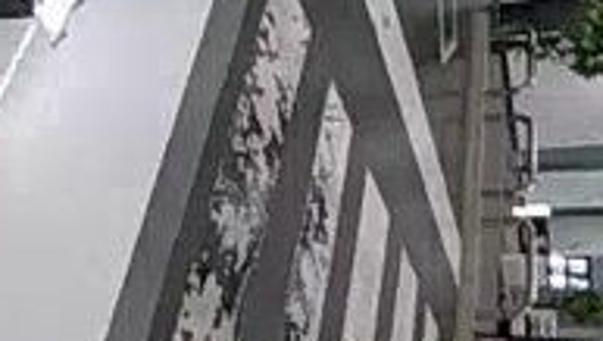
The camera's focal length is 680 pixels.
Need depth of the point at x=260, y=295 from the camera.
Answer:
About 2.474 m.
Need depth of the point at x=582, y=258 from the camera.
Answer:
About 9.800 m.
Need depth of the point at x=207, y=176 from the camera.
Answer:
About 2.145 m.
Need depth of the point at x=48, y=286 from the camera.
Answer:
About 0.412 m.
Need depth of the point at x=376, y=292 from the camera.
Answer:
About 3.985 m.
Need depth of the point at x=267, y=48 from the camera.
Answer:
About 2.653 m.
